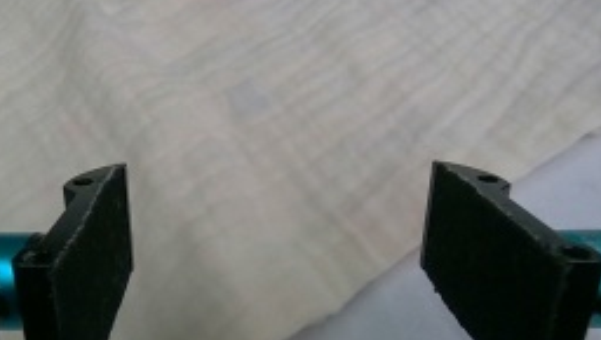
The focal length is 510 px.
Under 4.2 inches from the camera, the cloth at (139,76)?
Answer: nope
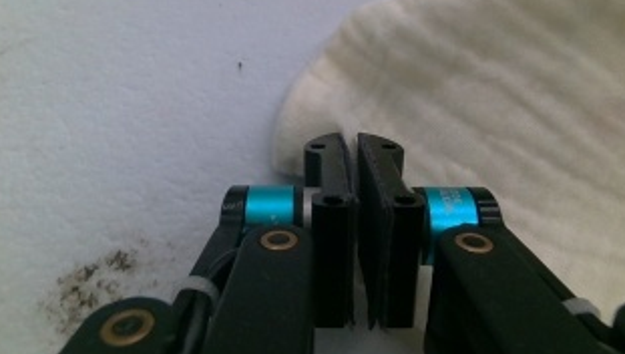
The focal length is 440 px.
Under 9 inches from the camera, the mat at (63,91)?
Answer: yep
